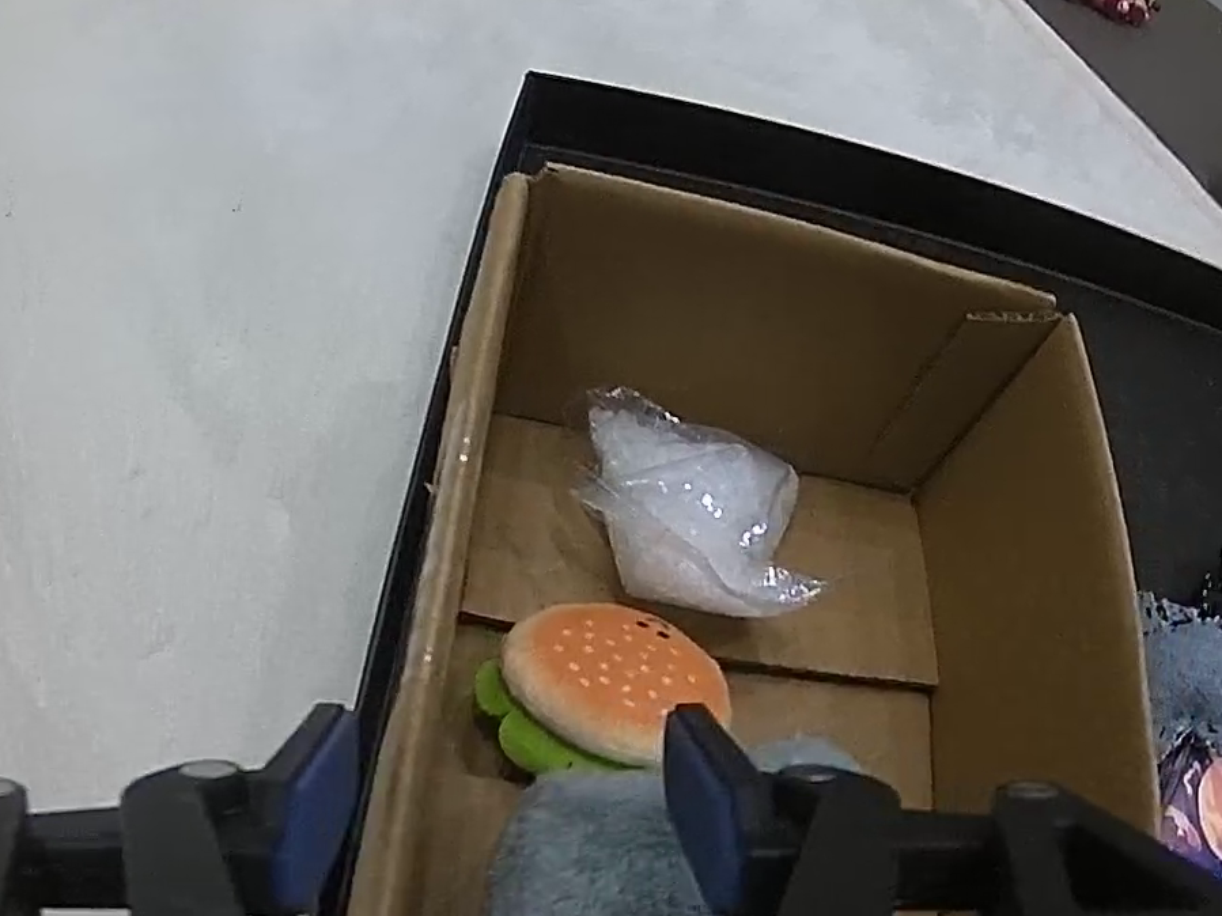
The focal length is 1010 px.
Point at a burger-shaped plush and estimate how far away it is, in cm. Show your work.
Location: (582, 685)
Edges: (476, 695), (723, 677)
Span in the image = √((723 - 476)² + (695 - 677)²) = 248 px
True span ≈ 6.0 cm
Distance from the camera = focal length · true span / span in the image = 1010 · 6.0 / 248 = 24.4 cm
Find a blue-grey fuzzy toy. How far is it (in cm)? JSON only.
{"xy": [597, 912], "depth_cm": 16.0}
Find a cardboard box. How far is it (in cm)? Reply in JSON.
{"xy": [968, 648], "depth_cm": 25.9}
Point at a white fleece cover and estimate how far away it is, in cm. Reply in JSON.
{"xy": [0, 446], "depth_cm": 29.6}
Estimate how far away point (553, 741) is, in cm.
22.9
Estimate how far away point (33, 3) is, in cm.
44.3
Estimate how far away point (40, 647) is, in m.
0.26
